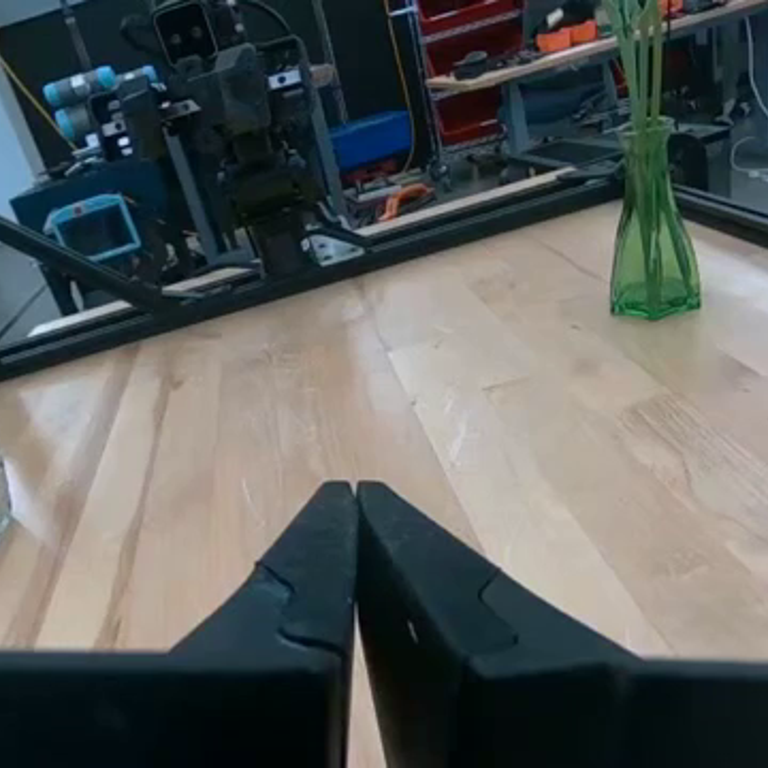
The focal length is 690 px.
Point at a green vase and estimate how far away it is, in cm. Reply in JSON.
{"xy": [658, 291], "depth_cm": 46.9}
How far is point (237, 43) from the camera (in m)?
0.542
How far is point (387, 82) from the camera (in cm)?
475.9
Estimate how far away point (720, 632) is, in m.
0.257
